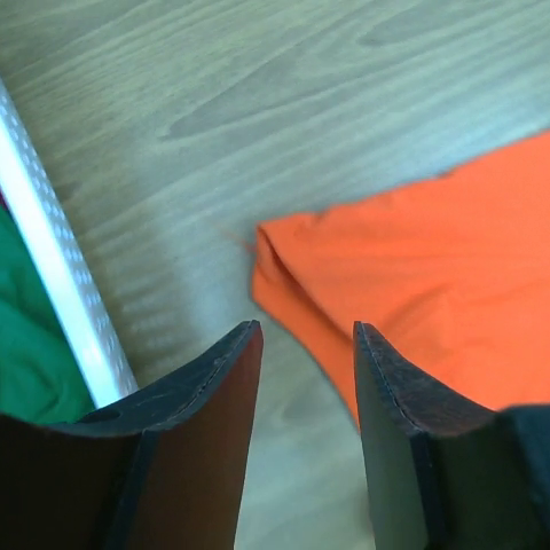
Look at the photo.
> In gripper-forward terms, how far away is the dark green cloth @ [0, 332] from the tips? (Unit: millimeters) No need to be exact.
Roughly 17 millimeters ahead of the tips.
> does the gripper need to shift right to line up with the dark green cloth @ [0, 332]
No
